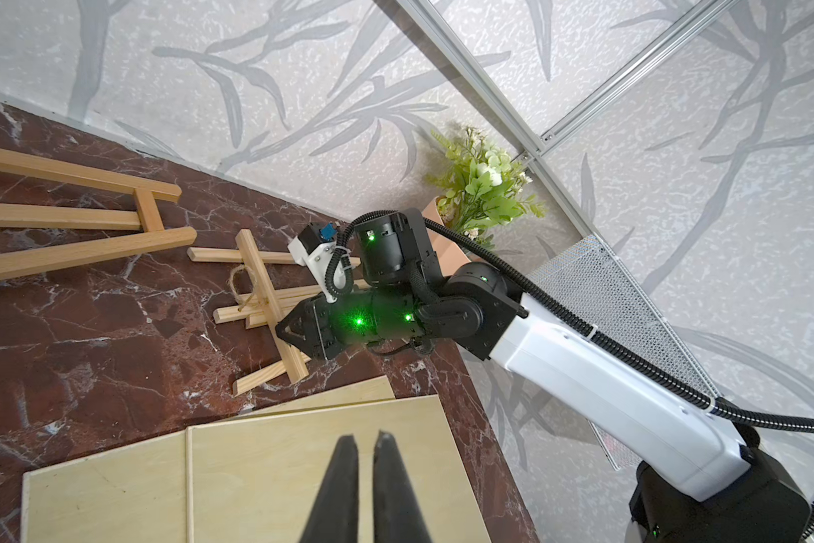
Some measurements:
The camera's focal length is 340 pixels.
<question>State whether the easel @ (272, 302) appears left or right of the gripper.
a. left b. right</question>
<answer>a</answer>
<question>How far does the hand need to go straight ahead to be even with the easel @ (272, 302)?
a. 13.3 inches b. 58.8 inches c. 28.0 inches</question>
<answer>a</answer>
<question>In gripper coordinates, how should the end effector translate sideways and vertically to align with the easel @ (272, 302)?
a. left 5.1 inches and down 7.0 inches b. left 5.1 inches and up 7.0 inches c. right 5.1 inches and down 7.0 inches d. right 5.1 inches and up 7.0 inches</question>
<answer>a</answer>
